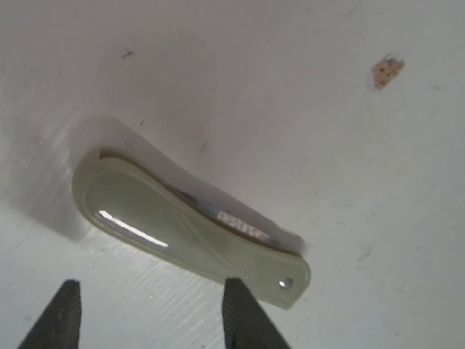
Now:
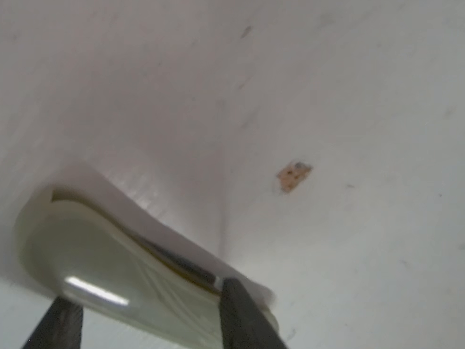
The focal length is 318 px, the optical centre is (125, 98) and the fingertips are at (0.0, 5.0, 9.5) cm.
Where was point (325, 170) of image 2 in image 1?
[415, 69]
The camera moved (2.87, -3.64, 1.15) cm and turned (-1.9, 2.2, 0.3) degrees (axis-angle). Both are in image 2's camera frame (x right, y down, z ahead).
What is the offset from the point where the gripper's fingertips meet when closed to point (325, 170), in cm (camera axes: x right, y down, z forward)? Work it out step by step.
Match in image 1: (415, 69)
Lens distortion: small
Without the rotation = (415, 69) rotated by (1.9, -2.2, -0.3) degrees = (394, 58)
Parallax in y = 58 - 170 = -112 px
Pixels from centre = 58 - 98 = -40 px
Depth = (focal length × move down - pixels from centre × move ahead) / parallax = (318 × (-3.64) - (-40) × 1.15) / (-112) = (-1157.52 - (-46)) / (-112) = -1111.52 / (-112) = 9.9 cm
Right of the camera = (x - centre x) × depth / focal length = (325 - 125) × 9.9 / 318 = 6.2 cm
Down from the camera = (y - centre y) × depth / focal length = (170 - 98) × 9.9 / 318 = 2.2 cm
Offset = (right, down, depth) - fingertips = (6.2, 2.2, 9.9) - (0.0, 5.0, 9.5) = (6.2, -2.8, 0.4) cm
Would the fingertips close on that exact spot? no
